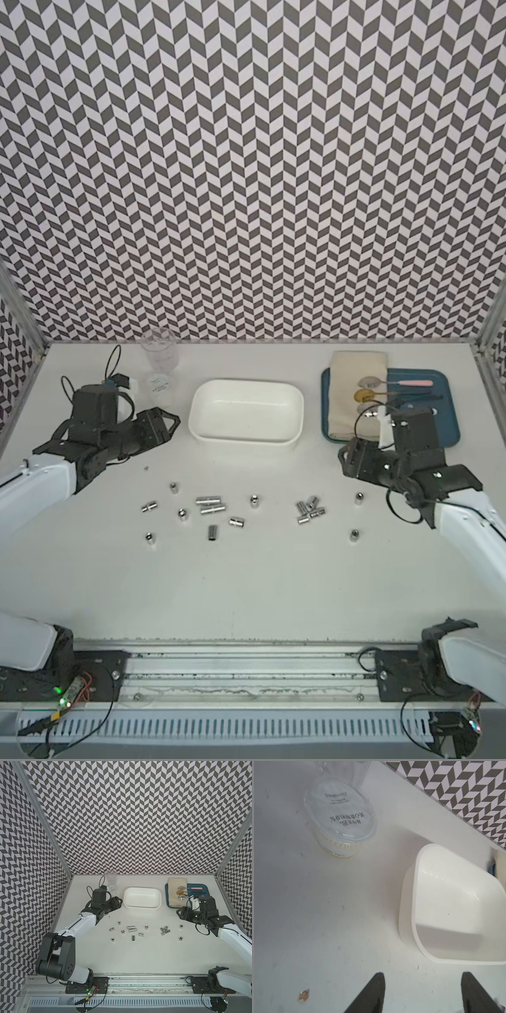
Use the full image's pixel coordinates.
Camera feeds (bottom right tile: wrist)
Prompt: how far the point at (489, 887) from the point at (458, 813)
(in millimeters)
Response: 246 millimeters

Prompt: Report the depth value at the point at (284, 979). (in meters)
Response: 0.17 meters

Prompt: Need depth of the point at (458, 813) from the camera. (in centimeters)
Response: 41 centimeters

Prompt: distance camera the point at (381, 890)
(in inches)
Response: 9 inches

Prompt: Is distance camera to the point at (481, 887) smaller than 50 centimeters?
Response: yes

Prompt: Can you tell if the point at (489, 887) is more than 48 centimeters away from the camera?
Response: no

